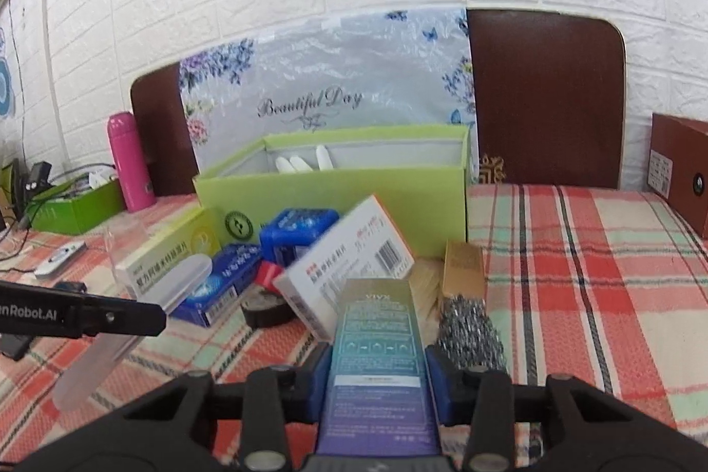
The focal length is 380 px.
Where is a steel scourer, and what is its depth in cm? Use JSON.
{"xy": [470, 337], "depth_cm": 20.9}
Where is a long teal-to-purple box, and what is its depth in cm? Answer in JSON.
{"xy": [378, 357], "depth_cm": 11.8}
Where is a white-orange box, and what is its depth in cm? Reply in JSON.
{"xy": [344, 265], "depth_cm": 26.1}
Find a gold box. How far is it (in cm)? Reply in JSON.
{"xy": [462, 265], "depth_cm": 29.2}
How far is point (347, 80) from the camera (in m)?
0.495
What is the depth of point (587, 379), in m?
0.206
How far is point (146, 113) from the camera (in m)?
0.617
